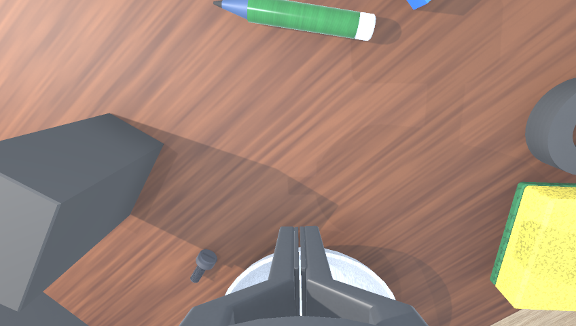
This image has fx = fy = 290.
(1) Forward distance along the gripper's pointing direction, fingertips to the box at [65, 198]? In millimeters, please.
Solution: Approx. 19 mm.
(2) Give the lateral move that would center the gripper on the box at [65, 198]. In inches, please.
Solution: For the box at [65, 198]: 3.9 in left.
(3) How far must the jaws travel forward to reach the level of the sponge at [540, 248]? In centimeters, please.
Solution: 7.6 cm ahead.
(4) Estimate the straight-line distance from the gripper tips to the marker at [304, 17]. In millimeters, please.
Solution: Approximately 131 mm.
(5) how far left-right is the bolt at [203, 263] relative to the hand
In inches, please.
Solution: That's 2.8 in left.
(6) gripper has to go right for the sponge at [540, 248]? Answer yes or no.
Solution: yes
